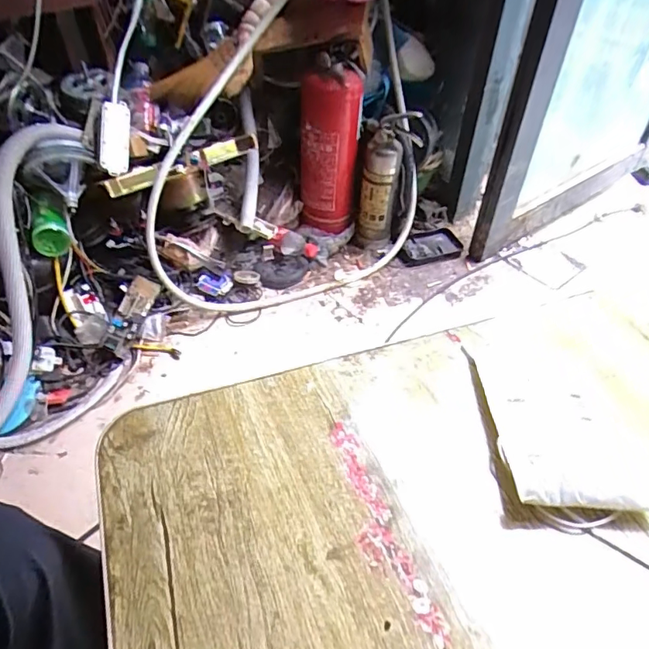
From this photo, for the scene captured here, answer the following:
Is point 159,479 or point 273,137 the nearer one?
point 159,479

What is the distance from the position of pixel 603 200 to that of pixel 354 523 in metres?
1.751

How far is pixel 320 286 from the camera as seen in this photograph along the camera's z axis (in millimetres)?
1266

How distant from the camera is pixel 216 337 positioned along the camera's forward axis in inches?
45.76

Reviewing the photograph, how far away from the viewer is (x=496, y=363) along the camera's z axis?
0.477 metres

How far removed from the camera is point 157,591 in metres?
0.330

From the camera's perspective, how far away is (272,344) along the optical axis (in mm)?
1172

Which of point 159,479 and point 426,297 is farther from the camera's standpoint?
point 426,297

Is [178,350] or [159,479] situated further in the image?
[178,350]

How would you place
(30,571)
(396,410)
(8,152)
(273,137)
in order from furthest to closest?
(273,137), (8,152), (396,410), (30,571)

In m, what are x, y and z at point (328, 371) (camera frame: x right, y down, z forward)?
(0.004, 0.044, 0.473)

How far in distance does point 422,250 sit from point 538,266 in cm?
33.0

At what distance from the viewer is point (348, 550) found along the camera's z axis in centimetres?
35.3

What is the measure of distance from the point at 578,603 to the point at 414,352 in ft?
0.787

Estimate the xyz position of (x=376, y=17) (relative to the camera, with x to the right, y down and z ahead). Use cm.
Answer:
(12.8, -75.4, 124.5)

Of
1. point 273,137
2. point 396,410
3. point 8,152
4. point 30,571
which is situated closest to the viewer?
point 30,571

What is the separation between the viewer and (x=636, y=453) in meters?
0.412

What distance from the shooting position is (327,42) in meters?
1.043

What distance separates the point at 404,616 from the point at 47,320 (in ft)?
3.185

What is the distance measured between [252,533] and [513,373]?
26.9 centimetres

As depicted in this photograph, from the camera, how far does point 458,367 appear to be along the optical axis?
18.72 inches

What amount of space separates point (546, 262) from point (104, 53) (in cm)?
120.1

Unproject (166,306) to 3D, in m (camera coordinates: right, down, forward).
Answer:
(-0.360, -0.042, 1.158)
